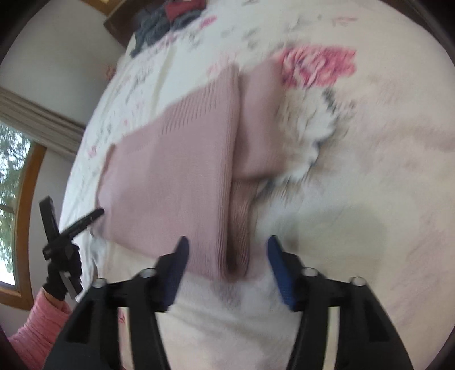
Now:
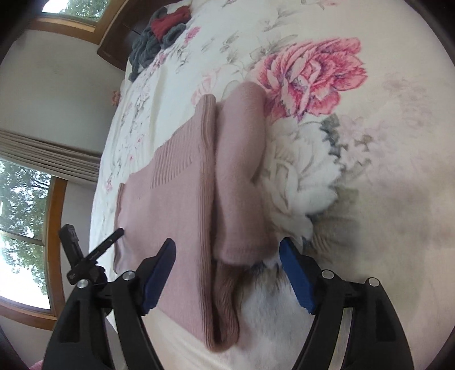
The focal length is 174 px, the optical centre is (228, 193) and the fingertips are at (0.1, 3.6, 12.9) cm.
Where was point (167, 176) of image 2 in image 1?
[183, 121]
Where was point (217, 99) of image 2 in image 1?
[239, 69]
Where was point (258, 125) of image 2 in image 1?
[278, 87]
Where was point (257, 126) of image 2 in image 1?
[278, 87]
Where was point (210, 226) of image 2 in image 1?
[233, 153]
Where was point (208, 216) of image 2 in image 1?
[232, 143]
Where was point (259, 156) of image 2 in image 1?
[277, 105]
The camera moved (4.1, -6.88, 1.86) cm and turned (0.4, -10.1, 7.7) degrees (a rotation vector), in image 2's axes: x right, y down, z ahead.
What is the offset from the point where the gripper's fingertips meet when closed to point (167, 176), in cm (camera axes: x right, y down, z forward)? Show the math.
Same point in image 1: (183, 121)
Lens distortion: too large to triangulate
Depth: about 21.1 cm
Right of the camera: about -7.6 cm
Down from the camera: about -2.1 cm
Offset = (right, down, depth) - fingertips = (-7.6, -2.1, 21.1) - (0.1, 3.6, 12.9) = (-7.7, -5.7, 8.2) cm
Between the fingers? no
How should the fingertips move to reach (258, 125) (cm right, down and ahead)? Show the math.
Same point in image 1: (278, 87)
Lens distortion: too large to triangulate
Depth: about 12.5 cm
Right of the camera: about 2.3 cm
Down from the camera: about -5.2 cm
Offset = (right, down, depth) - fingertips = (2.3, -5.2, 12.5) - (0.1, 3.6, 12.9) = (2.2, -8.8, -0.4) cm
Between the fingers? no
